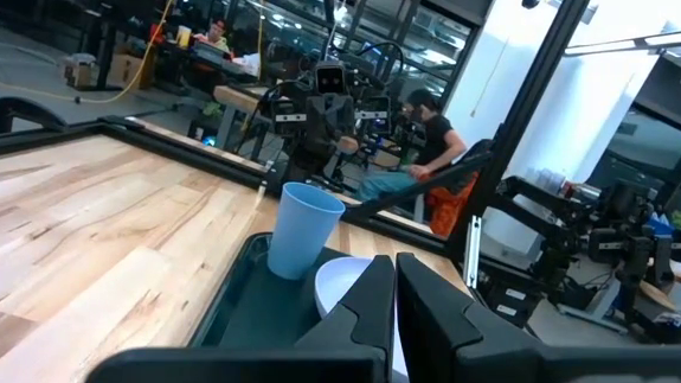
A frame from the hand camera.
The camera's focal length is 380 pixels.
what depth is the surface at (251,336) at
0.365 m
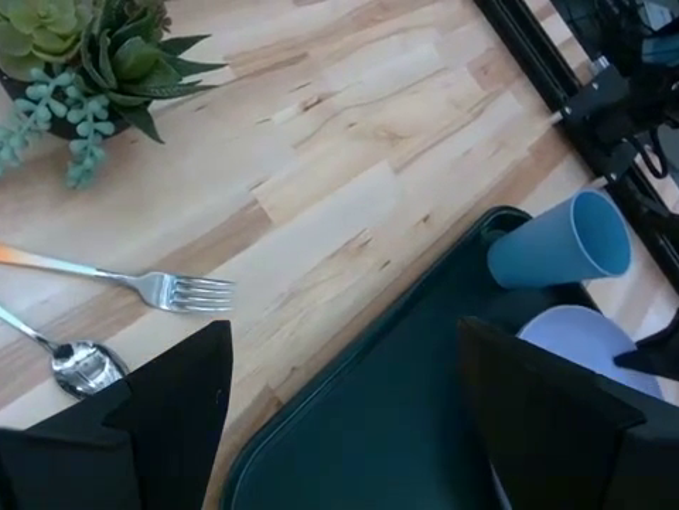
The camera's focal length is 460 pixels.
what depth is the surface at (416,138) at
0.503 m
